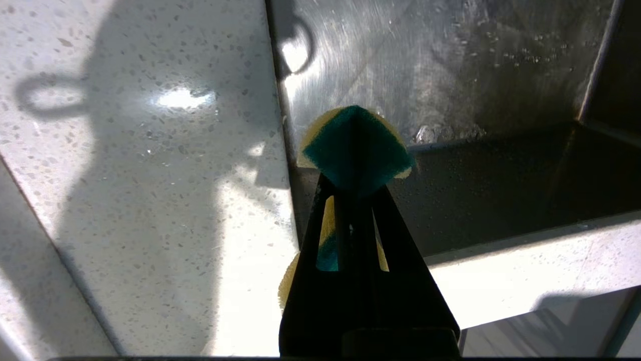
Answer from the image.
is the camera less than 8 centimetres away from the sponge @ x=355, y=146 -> no
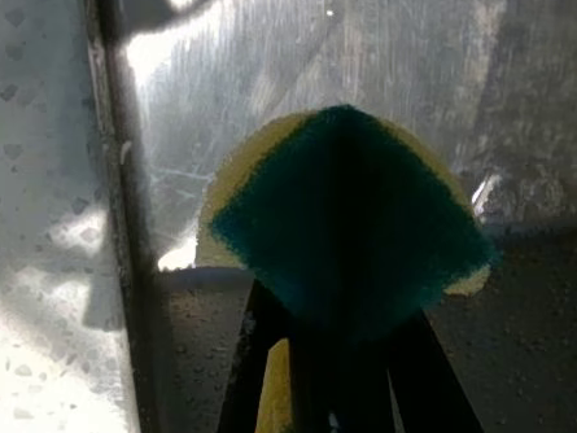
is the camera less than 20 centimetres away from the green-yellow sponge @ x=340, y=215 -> yes
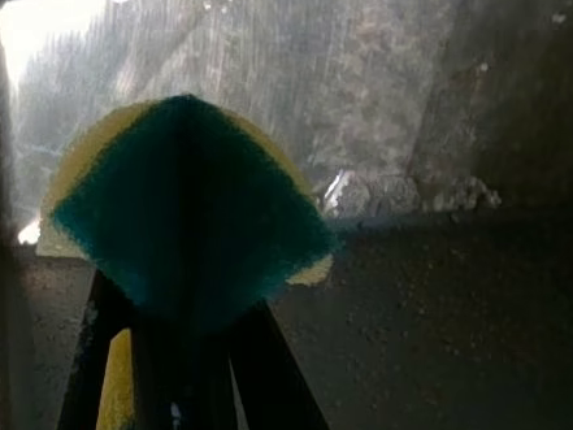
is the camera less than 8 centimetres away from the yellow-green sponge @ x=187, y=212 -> no
